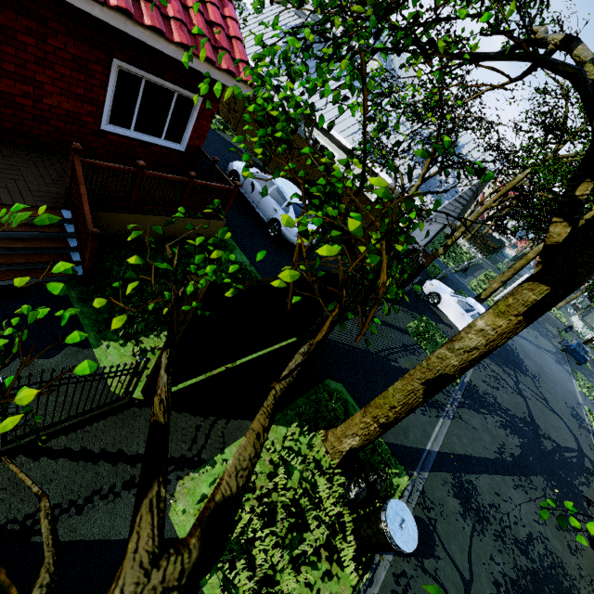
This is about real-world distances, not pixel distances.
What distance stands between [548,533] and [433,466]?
3978 millimetres

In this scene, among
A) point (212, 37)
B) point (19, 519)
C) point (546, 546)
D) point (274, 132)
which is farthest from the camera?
point (546, 546)

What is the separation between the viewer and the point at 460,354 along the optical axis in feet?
13.6

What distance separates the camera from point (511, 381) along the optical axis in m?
14.4

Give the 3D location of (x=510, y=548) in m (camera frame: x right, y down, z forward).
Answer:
(4.88, 5.75, 6.80)

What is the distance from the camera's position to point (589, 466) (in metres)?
12.4

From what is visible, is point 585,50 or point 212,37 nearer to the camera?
point 585,50

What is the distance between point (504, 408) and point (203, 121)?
14561mm

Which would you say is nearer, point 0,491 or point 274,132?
point 274,132

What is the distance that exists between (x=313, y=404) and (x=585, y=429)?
1773 centimetres

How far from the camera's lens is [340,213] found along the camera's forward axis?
543 inches

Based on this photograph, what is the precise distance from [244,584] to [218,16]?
10.3 metres

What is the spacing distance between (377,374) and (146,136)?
8.61 metres

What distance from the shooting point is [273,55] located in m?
3.07

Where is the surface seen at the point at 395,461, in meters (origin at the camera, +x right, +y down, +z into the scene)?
(2.22, 3.70, 6.67)

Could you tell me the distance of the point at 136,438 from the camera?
13.8ft

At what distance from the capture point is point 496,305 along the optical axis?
391 centimetres

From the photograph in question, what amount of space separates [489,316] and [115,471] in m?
5.29

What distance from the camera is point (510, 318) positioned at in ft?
12.2

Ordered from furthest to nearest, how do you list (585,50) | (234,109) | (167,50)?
(234,109), (167,50), (585,50)

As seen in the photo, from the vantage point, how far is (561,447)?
12.2m

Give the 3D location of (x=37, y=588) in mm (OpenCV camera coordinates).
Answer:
(-625, 704, 716)

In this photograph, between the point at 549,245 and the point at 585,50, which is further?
the point at 585,50
